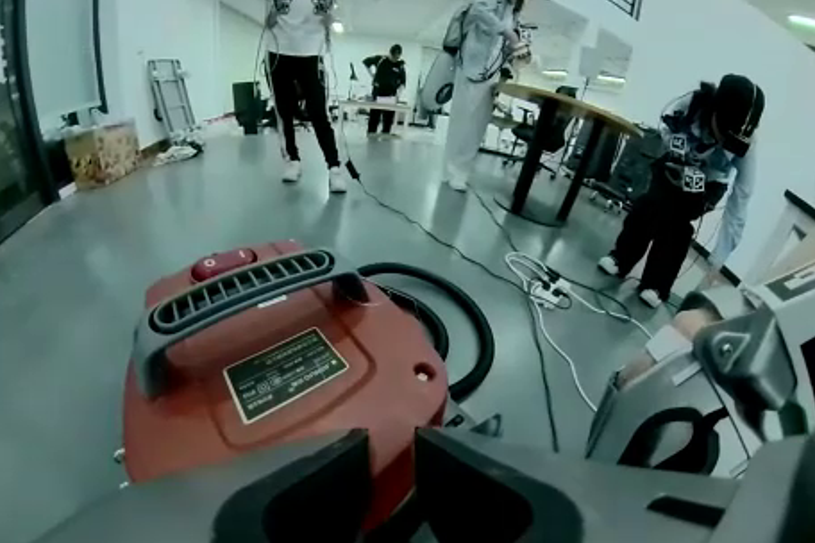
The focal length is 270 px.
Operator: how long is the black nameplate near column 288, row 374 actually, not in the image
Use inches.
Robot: I'd guess 2.4 inches.
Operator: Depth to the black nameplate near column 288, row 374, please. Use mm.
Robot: Around 141 millimetres.
